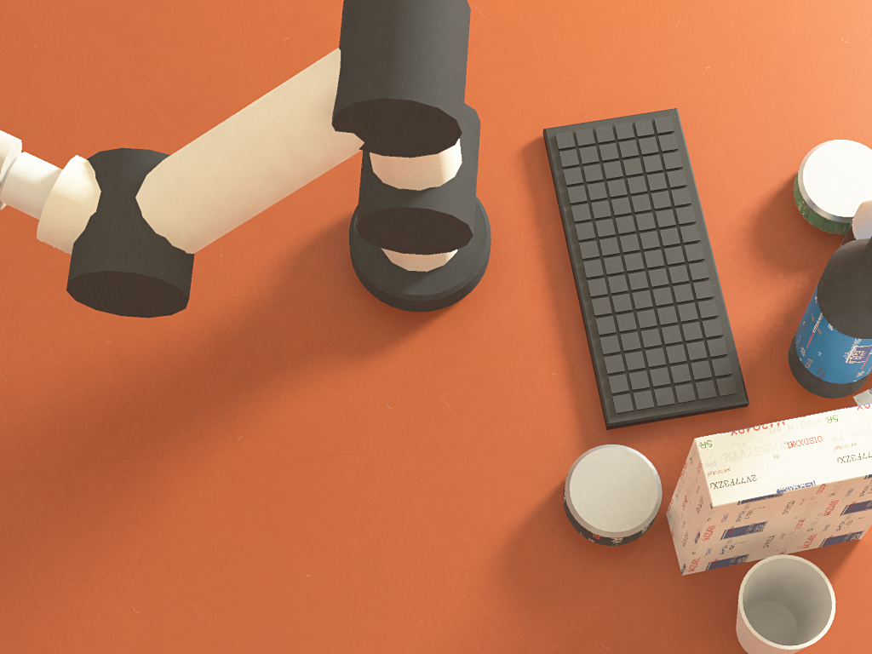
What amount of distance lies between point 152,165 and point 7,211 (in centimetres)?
32.6

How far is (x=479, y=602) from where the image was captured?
178.8cm

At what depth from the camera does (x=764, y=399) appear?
73.07 inches

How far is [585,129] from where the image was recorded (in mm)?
1939

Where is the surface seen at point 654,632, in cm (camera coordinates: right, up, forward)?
(18.9, -26.4, 177.8)

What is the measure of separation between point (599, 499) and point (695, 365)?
0.161 meters

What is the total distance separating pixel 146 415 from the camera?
1.850 meters

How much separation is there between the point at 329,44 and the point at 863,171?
52.2cm

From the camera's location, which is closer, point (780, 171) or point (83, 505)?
point (83, 505)

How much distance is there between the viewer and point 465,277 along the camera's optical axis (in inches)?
73.28

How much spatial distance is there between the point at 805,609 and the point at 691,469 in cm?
19.0

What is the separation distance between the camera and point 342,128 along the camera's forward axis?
1.569m

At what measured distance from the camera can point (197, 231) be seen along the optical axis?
1631 millimetres

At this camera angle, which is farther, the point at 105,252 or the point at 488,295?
the point at 488,295

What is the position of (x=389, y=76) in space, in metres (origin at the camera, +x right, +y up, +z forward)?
(-0.034, 0.186, 1.525)

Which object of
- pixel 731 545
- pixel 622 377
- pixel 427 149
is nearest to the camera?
pixel 427 149

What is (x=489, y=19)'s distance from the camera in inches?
78.66

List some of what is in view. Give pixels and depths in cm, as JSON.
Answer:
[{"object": "keyboard", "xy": [644, 269], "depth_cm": 188.7}, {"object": "cup", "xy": [783, 605], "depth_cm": 178.3}]
